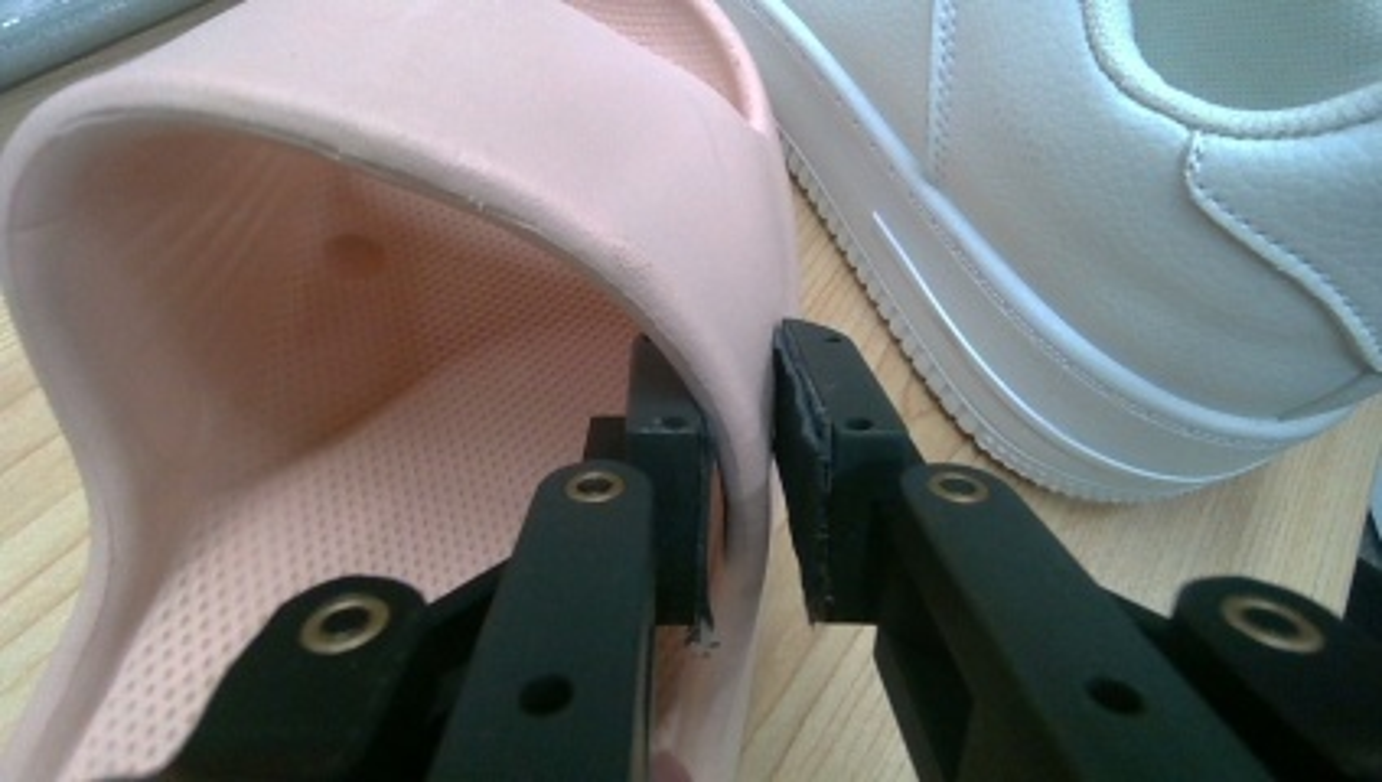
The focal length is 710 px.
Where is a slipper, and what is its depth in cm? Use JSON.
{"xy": [389, 301], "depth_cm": 13.0}
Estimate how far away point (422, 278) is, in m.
0.134
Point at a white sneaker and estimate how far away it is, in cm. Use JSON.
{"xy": [1087, 167], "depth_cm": 11.1}
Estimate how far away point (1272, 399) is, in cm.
11.7
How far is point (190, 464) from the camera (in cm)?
10.5
